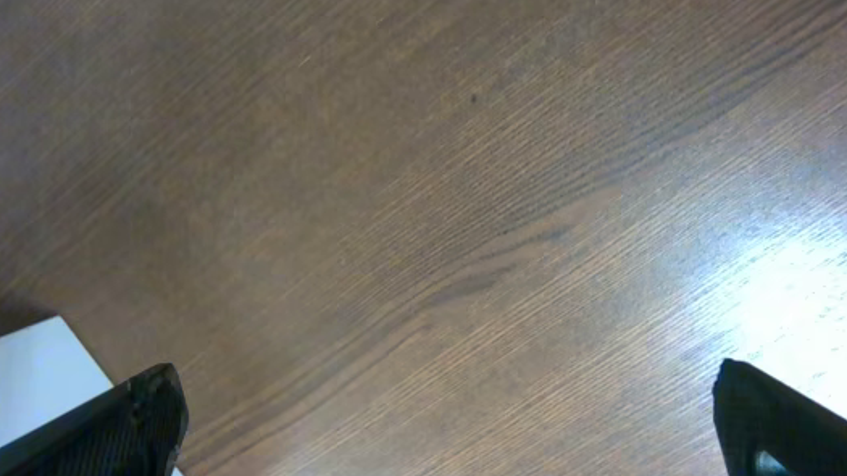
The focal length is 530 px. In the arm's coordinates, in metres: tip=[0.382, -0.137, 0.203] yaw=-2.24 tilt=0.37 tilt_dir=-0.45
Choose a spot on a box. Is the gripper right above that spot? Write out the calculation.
Box: at (5, 383)
Spot straight below the gripper: (468, 236)
Gap right in the picture ≈ -0.245 m
Gap up in the picture ≈ -0.076 m
Picture right, in the arm's axes = (cos(yaw), sin(yaw)) = (cos(-2.24), sin(-2.24)) = (-0.620, -0.784)
Picture up, in the arm's axes = (-sin(yaw), cos(yaw)) = (0.784, -0.620)
Move = gap right × picture right + gap up × picture up = -0.245 × (-0.620, -0.784) + (-0.076) × (0.784, -0.620) = (0.092, 0.239) m
New position = tip + move = (0.382, -0.137) + (0.092, 0.239) = (0.474, 0.102) m
Distance to move = √(0.092² + 0.239²) = 0.256 m
Lined up (within 0.02 m)? 0.256 ≥ 0.02, so no
